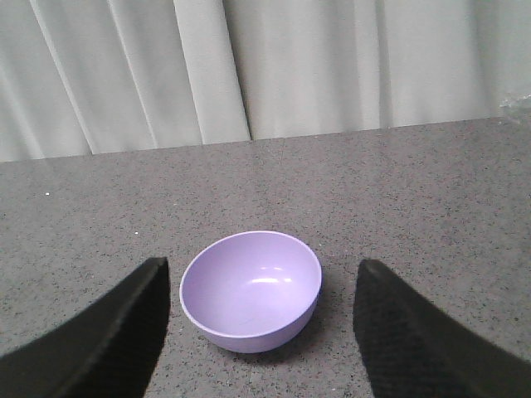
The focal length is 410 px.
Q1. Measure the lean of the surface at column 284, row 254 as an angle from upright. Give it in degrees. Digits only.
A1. 20

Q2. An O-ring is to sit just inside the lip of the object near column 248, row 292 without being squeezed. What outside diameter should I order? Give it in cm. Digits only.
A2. 12.5

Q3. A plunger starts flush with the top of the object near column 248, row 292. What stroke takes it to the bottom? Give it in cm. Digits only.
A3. 4.9

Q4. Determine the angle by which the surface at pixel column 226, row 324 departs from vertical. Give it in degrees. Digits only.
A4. 68

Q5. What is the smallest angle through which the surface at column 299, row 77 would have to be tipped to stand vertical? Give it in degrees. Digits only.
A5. 2

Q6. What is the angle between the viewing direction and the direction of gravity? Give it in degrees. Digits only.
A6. 57

